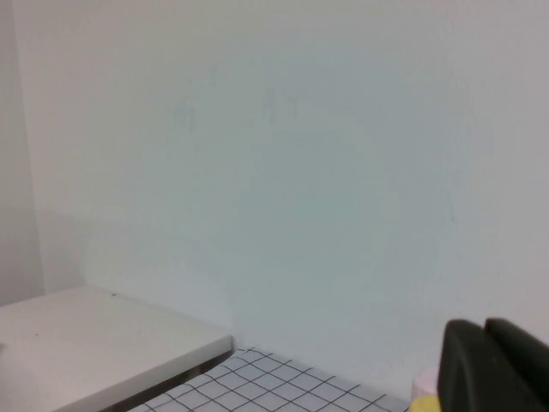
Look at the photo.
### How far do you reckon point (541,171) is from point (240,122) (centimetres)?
Looks like 42.6 cm.

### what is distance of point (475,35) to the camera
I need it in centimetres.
The depth is 55.6 cm.

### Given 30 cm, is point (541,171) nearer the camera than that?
nope

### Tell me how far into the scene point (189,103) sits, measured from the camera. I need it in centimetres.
86.4 cm from the camera.

